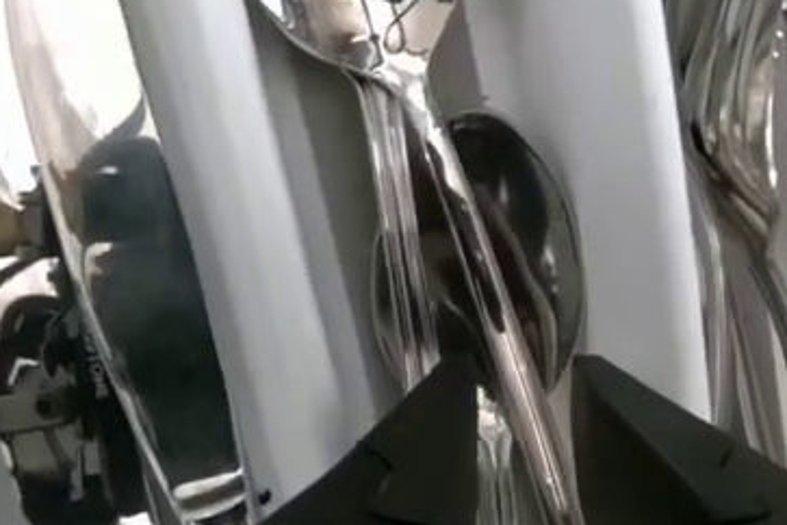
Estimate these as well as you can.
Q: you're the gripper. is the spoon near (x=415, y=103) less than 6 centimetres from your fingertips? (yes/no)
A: yes
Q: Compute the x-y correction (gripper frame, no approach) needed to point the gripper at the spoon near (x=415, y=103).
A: left 1.7 centimetres, up 4.2 centimetres
